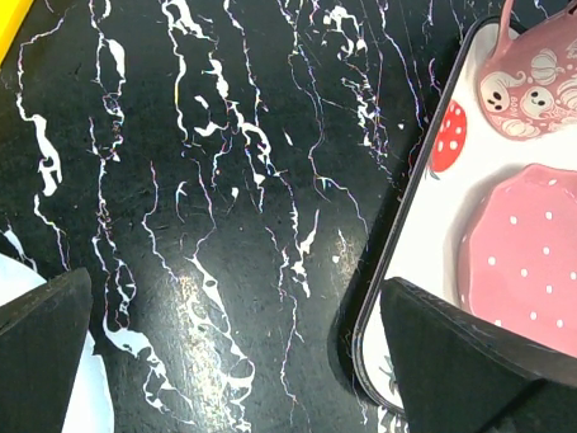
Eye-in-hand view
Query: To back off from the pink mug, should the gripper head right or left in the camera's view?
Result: Left
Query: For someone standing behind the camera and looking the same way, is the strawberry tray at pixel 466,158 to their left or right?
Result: Right
